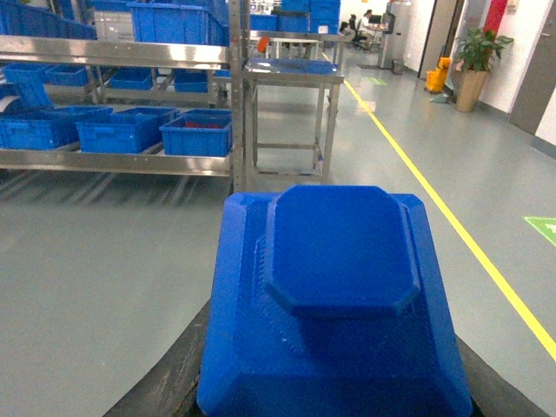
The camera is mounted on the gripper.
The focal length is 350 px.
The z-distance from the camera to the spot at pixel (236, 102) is 1.9 m.
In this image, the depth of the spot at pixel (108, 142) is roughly 1.9 m.
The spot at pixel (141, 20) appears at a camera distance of 1.6 m.
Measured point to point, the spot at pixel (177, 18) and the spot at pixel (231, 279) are 1.8 m apart.
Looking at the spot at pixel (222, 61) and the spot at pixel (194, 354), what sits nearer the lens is the spot at pixel (194, 354).
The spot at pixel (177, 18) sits 1.6 m from the camera.
